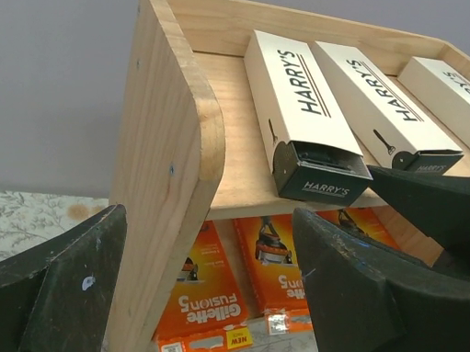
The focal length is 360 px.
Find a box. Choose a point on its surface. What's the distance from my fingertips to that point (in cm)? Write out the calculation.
Where the fingertips would meet: at (208, 215), depth ≈ 14.9 cm
Box: at (314, 154), depth ≈ 24.0 cm
Forward = object depth - fingertip depth = 24.0 - 14.9 = 9.1 cm
Right of the fingertips ≈ 7.0 cm
Down from the fingertips ≈ -2.9 cm
Straight-line distance = √(forward² + right² + down²) = √(9.1² + 7.0² + (-2.9)²) = 11.8 cm
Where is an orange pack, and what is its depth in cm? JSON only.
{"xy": [201, 324], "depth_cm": 35.8}
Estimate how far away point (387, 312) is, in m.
0.07
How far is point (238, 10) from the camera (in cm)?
33.2
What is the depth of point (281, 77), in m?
0.28
